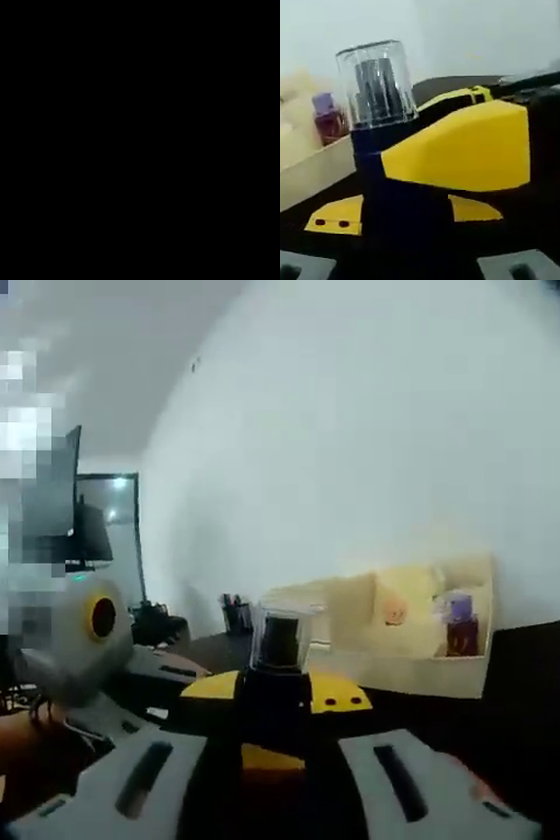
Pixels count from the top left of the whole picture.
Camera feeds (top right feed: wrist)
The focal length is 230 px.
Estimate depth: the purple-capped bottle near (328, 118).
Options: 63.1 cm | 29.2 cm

29.2 cm

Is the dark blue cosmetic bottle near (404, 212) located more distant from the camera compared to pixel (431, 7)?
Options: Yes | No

No

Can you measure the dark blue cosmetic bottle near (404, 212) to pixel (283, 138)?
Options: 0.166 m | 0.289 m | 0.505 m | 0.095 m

0.289 m

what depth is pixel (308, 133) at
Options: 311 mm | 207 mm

311 mm

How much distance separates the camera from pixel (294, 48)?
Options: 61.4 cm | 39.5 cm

39.5 cm

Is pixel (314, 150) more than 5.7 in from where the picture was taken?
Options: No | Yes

Yes

